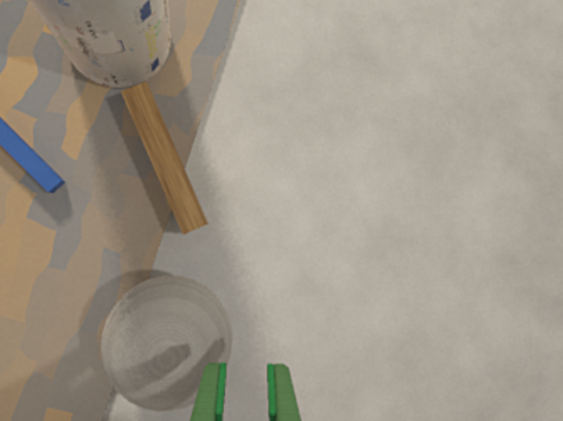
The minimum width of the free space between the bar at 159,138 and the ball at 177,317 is 1.9 centimetres.
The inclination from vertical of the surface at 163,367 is 82 deg.
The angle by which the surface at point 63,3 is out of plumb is 0 deg.
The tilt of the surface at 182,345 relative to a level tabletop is 16 deg.
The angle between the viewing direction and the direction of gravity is 13 deg.
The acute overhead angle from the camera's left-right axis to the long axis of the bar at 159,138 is 66 deg.
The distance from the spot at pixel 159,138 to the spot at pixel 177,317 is 8.3 centimetres.
